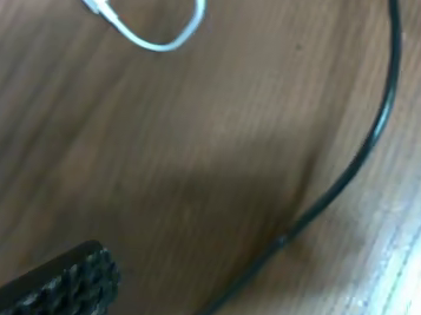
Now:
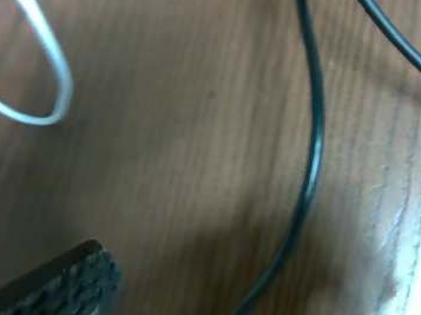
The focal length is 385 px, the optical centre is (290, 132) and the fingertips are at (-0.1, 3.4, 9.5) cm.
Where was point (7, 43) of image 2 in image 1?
out of view
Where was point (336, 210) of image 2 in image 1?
[390, 158]
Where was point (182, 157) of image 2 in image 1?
[268, 94]
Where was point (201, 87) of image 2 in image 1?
[290, 39]
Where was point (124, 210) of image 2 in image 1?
[216, 129]
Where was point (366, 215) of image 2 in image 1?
[414, 167]
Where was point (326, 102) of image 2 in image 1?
[399, 68]
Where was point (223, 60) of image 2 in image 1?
[312, 19]
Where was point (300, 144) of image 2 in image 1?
[368, 100]
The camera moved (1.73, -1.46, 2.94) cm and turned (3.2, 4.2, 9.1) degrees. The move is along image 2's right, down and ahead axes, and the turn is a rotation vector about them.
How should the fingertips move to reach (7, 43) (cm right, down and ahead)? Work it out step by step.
In image 1: out of view, so can't triangulate
Estimated depth ≈ 16.3 cm
Right of the camera ≈ -12.2 cm
Down from the camera ≈ -3.8 cm
From the fingertips = (right, down, depth) - fingertips = (-12.2, -3.8, 16.3) - (-0.1, 3.4, 9.5) = (-12.1, -7.2, 6.8) cm
Is that point where the fingertips would close? no
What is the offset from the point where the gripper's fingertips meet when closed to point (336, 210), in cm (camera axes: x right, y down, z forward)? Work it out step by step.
In image 1: (390, 158)
Lens distortion: small
With the camera's turn undone = (390, 158) rotated by (-3.2, -4.2, -9.1) degrees = (365, 165)
Disparity in y = 165 - 210 = -45 px
Pixels from centre = 165 - 132 = 33 px
Depth = (focal length · move down - pixels from centre · move ahead) / disparity = (385 · (-1.46) - 33 · 2.94) / (-45) = (-562.1 - 97.02) / (-45) = -659.12 / (-45) = 14.6 cm
Right of the camera = (x - centre x) · depth / focal length = (336 - 290) · 14.6 / 385 = 1.7 cm
Down from the camera = (y - centre y) · depth / focal length = (210 - 132) · 14.6 / 385 = 3.0 cm
From the fingertips = (right, down, depth) - fingertips = (1.7, 3.0, 14.6) - (-0.1, 3.4, 9.5) = (1.8, -0.4, 5.1) cm
Is that point where the fingertips would close? no
